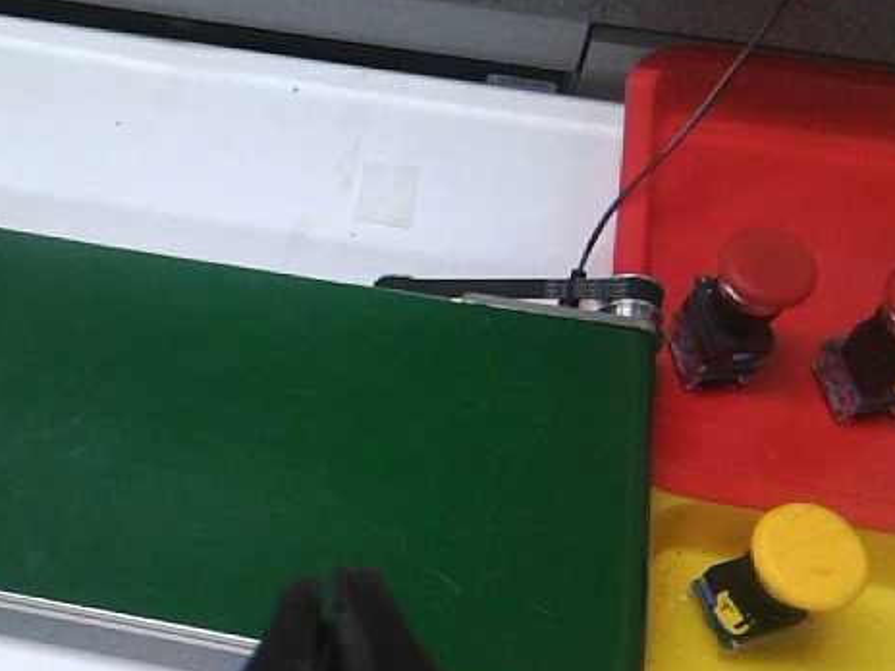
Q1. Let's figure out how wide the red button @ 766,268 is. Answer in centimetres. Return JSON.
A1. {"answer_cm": 4}

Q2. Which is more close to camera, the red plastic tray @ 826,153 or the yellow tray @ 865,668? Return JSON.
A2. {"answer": "yellow tray"}

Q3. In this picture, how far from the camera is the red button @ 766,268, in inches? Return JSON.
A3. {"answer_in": 15}

